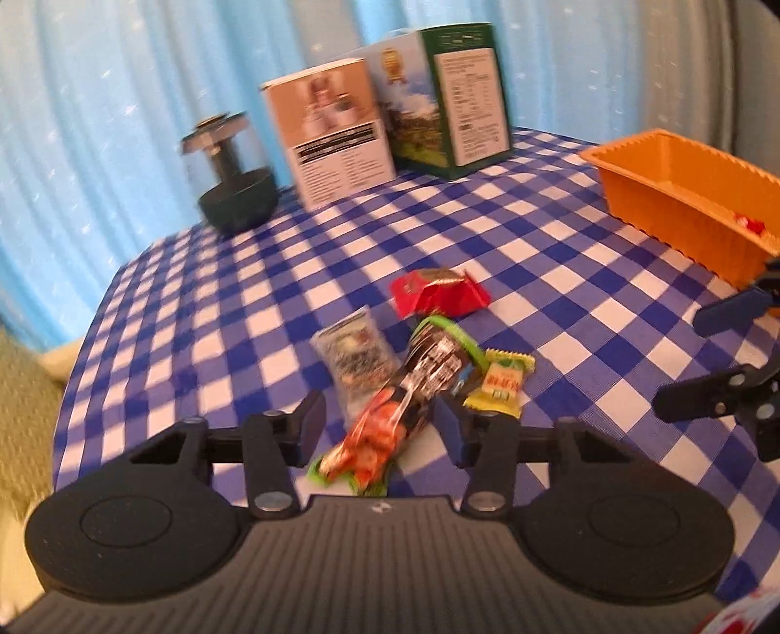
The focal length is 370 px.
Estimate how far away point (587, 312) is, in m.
0.231
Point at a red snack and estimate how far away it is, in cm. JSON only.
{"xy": [426, 291], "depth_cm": 24.2}
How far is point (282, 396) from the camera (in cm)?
23.7
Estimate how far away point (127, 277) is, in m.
0.487
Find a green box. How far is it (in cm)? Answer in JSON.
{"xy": [437, 78], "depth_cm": 36.3}
